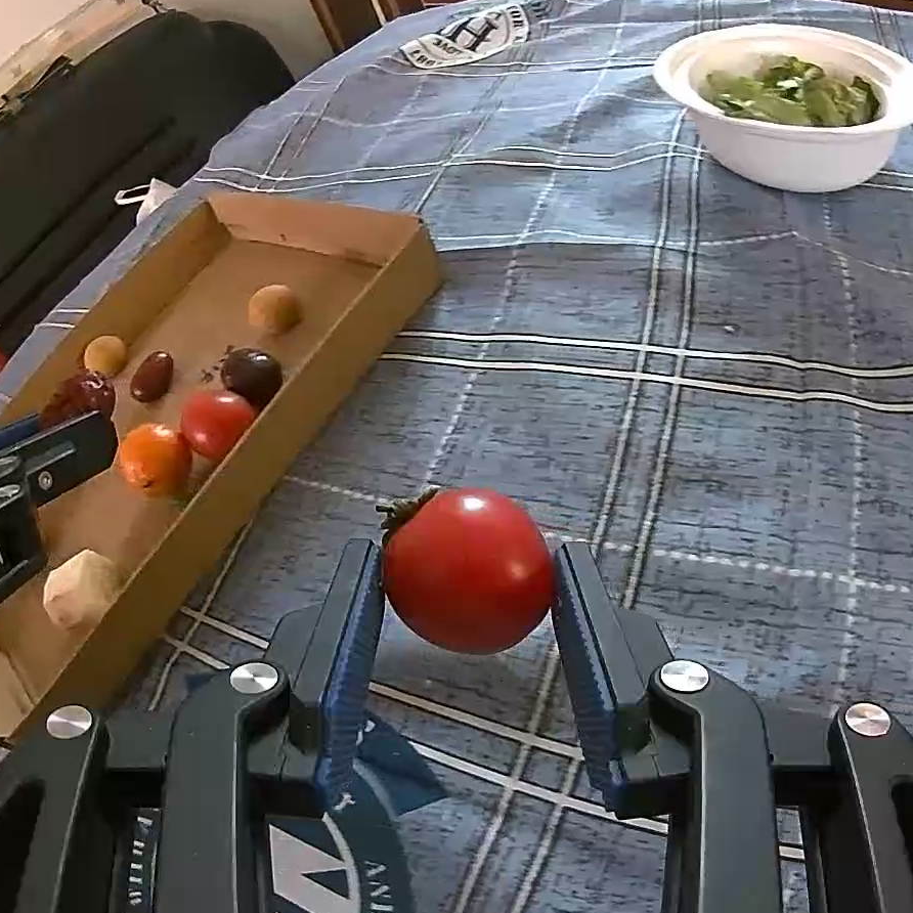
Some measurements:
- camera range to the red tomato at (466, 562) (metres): 0.109
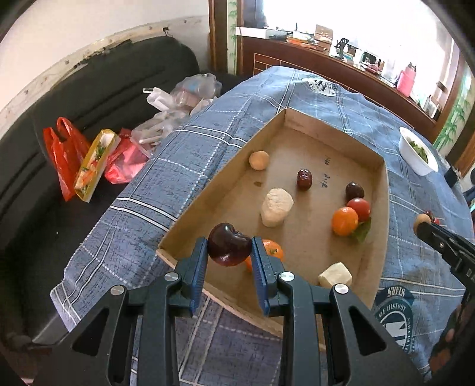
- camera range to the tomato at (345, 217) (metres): 0.170
